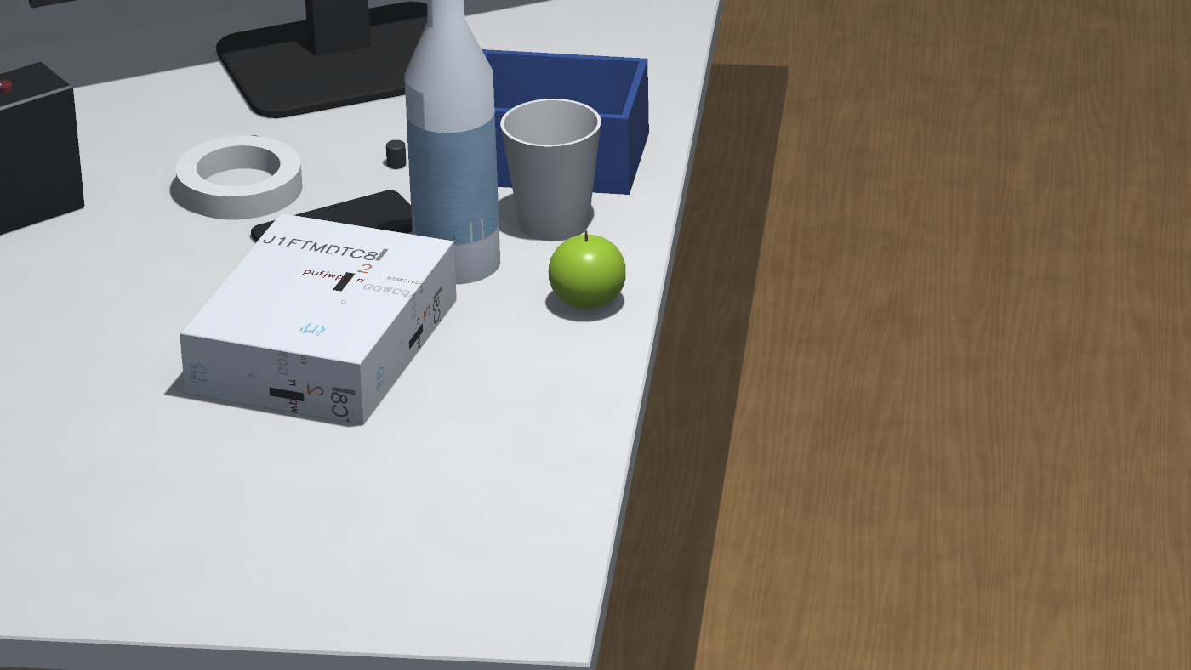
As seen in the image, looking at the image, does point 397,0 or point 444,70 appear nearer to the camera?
point 444,70

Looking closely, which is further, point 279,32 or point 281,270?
point 279,32

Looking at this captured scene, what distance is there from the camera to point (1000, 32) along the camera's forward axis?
6042 millimetres

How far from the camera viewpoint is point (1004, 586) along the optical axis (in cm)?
486.8

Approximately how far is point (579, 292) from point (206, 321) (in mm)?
323

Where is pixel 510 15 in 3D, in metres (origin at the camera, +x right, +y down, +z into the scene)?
(-0.083, -0.311, 4.160)

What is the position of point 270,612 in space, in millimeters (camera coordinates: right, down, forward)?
(-251, 214, 3300)

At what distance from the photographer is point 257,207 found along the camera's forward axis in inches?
150.58

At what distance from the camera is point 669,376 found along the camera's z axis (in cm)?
527.3

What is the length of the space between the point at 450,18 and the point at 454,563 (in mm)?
517

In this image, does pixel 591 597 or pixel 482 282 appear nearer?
pixel 591 597

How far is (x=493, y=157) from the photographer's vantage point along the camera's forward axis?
368.6 cm

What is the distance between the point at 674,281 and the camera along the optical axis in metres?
5.471

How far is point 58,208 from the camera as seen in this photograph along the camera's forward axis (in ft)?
12.580

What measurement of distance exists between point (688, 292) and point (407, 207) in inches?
64.90

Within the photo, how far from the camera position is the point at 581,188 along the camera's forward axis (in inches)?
147.95

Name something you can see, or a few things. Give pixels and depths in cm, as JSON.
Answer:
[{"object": "box", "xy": [319, 318], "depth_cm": 356.0}]

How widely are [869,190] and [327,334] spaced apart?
2.210 m
